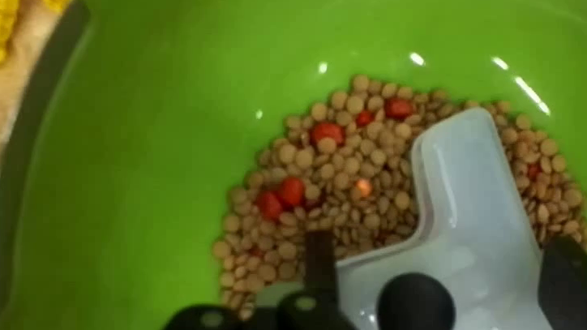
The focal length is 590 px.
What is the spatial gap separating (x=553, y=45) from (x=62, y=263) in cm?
14.5

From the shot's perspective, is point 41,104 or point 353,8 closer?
point 41,104

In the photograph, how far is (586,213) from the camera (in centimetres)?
18.6

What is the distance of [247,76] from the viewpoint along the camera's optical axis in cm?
17.8

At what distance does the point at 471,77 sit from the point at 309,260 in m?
0.08

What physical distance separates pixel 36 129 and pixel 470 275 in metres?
0.12

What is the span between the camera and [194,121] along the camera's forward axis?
0.17 m

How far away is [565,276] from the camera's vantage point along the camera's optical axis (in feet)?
0.48

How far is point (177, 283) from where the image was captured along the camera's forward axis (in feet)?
0.59

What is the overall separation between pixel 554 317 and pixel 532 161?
0.180 ft

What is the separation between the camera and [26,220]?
0.433ft

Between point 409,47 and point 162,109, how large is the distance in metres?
0.08

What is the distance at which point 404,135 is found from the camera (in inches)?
7.42

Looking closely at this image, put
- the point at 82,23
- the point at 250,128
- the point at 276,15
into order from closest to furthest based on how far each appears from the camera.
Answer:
the point at 82,23 → the point at 276,15 → the point at 250,128

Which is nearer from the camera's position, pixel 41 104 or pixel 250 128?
pixel 41 104

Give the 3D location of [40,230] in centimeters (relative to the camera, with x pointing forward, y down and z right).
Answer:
(13.6, 1.5, -5.6)

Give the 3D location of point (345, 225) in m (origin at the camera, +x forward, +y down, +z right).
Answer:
(0.188, 0.020, 0.017)

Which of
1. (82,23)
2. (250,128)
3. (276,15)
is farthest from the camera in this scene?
(250,128)

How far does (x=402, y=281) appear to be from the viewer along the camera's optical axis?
15.9 cm

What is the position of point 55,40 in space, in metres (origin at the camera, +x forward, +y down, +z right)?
(0.126, -0.025, -0.048)

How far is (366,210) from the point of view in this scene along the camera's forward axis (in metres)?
0.19

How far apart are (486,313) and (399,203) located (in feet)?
0.14

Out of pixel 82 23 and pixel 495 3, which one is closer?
pixel 82 23
